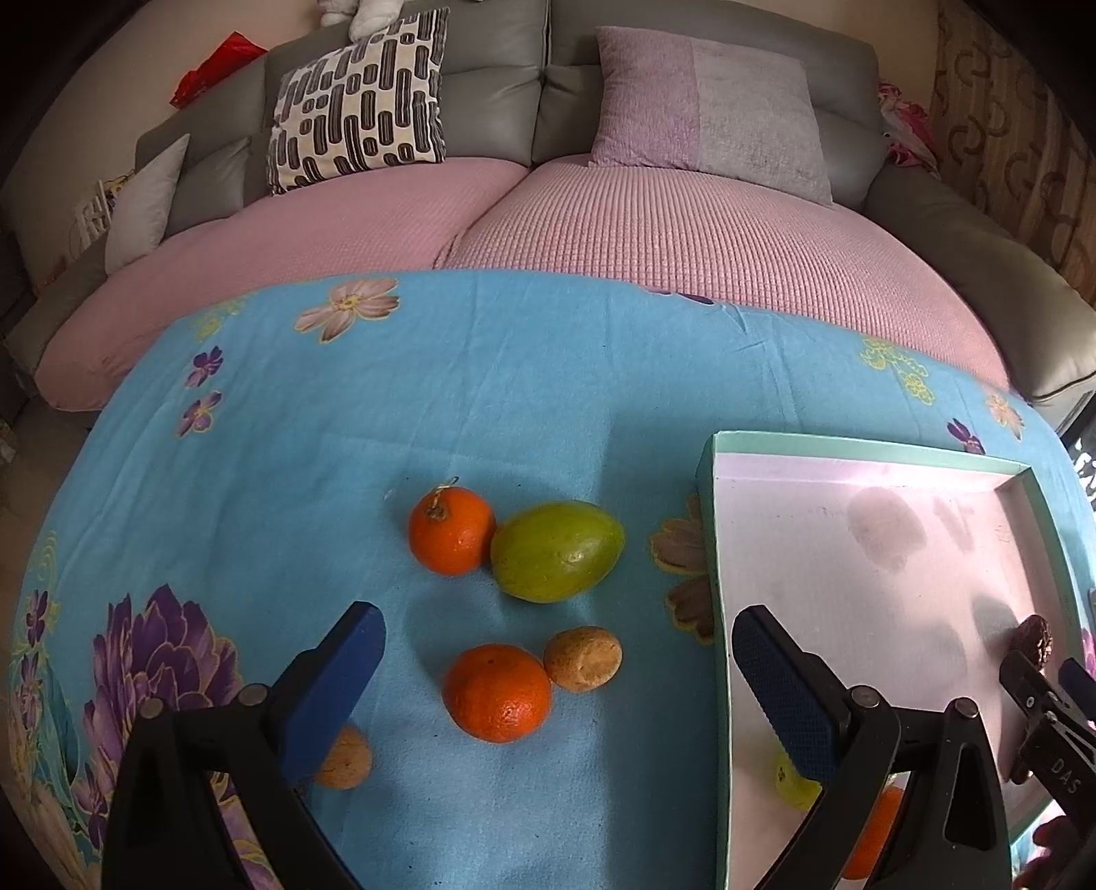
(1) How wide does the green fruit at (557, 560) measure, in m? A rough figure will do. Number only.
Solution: 0.04
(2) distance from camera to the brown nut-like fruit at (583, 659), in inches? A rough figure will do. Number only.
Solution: 5
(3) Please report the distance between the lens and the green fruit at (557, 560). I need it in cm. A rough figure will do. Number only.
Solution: 14
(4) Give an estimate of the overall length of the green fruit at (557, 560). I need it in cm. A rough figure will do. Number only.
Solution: 5
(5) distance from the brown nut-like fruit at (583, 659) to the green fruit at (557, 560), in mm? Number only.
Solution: 34
